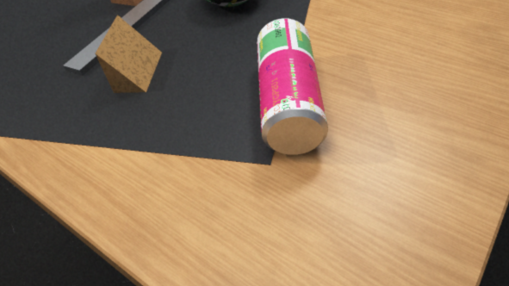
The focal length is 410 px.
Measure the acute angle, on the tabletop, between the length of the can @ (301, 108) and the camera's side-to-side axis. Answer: 89 degrees
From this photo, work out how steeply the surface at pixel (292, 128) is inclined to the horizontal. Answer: 90 degrees
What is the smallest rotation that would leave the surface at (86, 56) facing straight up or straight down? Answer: 1 degree
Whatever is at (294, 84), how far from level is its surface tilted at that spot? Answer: 6 degrees
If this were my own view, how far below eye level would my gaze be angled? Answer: 49 degrees
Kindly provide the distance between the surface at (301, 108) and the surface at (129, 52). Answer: 0.213 m
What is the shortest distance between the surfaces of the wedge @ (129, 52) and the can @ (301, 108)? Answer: 0.117 m
